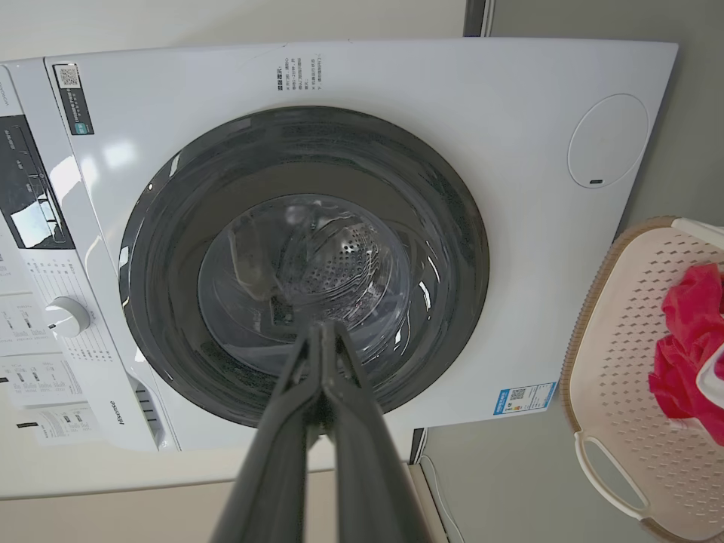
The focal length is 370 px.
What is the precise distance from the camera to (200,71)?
39.8 centimetres

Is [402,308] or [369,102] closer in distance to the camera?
[369,102]

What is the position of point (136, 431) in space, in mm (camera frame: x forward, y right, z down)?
(633, -426, 300)

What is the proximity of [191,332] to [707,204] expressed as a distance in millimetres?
703

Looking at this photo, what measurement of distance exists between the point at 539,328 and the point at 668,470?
258 mm

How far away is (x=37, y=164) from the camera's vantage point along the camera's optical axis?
42.7cm

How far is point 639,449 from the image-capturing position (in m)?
0.485

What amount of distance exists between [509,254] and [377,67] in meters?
0.320

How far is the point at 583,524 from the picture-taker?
28.43 inches

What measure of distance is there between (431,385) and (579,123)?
44.8 cm

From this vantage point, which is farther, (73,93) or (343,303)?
(343,303)

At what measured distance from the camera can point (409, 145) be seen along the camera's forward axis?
466 mm

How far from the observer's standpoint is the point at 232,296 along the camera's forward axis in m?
0.562

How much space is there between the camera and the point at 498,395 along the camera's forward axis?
721 mm

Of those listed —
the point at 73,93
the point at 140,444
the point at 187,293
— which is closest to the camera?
the point at 73,93

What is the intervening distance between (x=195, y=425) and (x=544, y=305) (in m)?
0.641

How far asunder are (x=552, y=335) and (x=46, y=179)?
2.632 ft

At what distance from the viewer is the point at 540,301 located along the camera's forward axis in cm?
63.4

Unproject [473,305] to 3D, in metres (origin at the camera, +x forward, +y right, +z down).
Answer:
(0.573, 0.163, 0.051)

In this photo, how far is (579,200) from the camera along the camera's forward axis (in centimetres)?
56.5

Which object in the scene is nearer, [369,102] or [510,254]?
[369,102]

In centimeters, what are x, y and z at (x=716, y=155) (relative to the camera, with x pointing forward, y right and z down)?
(48.3, 42.0, -13.7)

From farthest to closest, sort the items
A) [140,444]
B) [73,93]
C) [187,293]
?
1. [140,444]
2. [187,293]
3. [73,93]
